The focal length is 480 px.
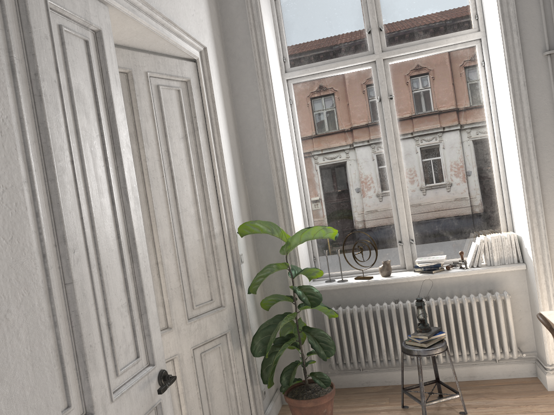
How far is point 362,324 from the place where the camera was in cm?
423

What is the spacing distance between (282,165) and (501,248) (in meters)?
1.93

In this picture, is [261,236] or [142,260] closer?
[142,260]

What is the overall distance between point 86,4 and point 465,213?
337 centimetres

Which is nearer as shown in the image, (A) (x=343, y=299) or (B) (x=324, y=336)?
(B) (x=324, y=336)

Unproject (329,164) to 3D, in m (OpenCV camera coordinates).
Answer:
(0.48, -0.44, 4.44)

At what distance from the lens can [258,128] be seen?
4050 millimetres

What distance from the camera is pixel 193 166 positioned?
329cm

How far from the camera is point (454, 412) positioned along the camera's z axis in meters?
3.55

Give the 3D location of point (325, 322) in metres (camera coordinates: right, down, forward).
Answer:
(0.42, 0.95, 4.11)

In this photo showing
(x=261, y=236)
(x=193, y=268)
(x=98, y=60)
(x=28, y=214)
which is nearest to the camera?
(x=28, y=214)

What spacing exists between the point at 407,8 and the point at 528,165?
5.67 feet

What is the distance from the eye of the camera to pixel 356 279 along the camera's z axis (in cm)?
426

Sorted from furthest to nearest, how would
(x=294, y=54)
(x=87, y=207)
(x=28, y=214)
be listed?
(x=294, y=54) → (x=87, y=207) → (x=28, y=214)

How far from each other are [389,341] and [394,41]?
2.61 metres

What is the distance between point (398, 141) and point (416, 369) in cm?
200

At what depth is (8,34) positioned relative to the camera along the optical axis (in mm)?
1671

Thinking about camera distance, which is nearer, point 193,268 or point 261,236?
point 193,268

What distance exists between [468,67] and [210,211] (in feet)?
8.43

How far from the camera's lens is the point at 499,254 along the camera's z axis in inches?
156

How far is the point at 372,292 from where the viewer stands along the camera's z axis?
13.8 ft

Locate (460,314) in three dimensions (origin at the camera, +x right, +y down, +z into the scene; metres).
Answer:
(1.48, 0.83, 3.87)

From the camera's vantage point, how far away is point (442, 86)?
419 cm
